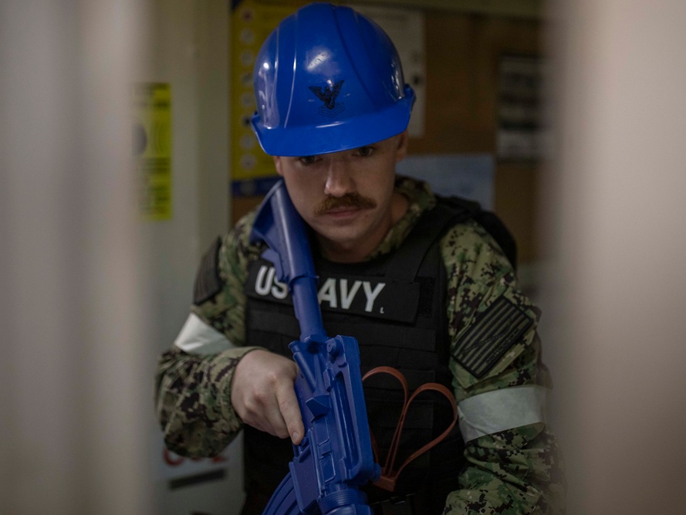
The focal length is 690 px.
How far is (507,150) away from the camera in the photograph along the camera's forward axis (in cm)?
222

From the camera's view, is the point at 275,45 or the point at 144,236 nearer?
the point at 275,45

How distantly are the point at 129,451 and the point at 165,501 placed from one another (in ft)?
2.65

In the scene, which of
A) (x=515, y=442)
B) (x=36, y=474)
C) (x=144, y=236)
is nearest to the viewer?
(x=36, y=474)

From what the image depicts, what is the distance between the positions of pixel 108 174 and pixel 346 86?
41cm

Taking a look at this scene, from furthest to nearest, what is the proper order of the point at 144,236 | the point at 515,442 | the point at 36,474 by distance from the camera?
the point at 144,236 → the point at 515,442 → the point at 36,474

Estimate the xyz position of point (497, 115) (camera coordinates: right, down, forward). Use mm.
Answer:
(490, -450, 2176)

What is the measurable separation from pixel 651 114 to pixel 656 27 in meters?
0.07

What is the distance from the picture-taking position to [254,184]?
65.9 inches

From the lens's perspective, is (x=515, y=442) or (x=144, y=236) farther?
(x=144, y=236)

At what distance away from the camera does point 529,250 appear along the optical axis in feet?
7.64

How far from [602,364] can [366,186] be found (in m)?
0.61

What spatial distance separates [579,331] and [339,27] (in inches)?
26.7

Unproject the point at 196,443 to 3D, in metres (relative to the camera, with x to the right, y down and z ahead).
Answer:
(-0.28, 0.35, 1.29)

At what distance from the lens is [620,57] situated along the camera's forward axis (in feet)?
1.80

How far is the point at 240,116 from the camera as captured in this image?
5.32ft

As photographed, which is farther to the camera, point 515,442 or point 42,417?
point 515,442

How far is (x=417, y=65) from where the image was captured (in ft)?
6.34

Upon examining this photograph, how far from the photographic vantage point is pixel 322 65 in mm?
1049

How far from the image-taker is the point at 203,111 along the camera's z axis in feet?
5.13

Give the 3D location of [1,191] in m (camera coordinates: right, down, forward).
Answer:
(-0.37, -0.07, 0.75)

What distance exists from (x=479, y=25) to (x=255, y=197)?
913 mm

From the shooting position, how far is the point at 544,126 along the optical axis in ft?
7.55
